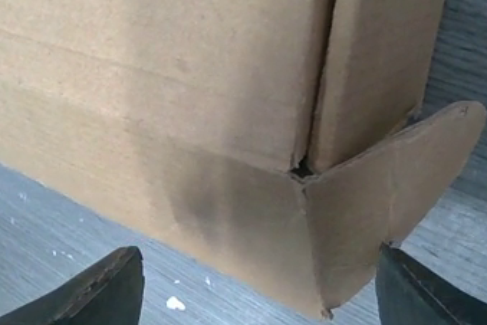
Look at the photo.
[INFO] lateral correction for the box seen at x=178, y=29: Left: 1.5 cm.
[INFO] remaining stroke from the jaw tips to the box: 1.7 cm.
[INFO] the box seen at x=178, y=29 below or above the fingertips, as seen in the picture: Above.
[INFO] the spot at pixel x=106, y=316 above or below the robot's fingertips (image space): Below.
